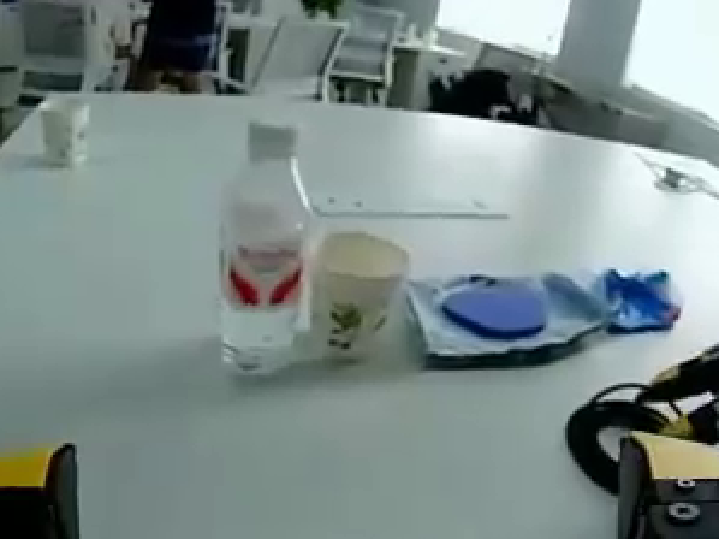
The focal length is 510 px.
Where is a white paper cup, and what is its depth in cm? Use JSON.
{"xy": [361, 270], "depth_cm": 36.1}
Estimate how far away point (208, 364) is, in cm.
35.3
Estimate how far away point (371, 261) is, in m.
0.371
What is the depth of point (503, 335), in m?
0.423
